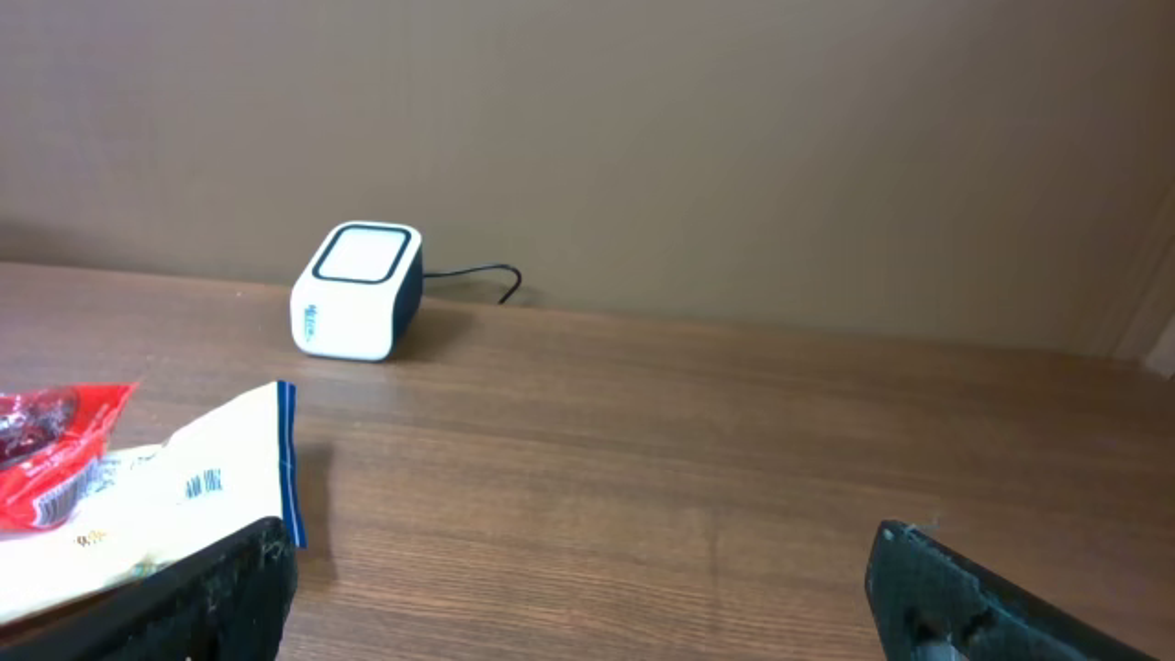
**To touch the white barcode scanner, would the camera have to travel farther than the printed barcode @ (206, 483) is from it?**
yes

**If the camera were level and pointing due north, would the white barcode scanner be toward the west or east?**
west

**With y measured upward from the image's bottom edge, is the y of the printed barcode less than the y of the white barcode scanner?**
yes

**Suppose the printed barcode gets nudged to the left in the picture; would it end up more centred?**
no

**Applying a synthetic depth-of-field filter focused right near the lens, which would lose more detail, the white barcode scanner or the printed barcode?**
the white barcode scanner

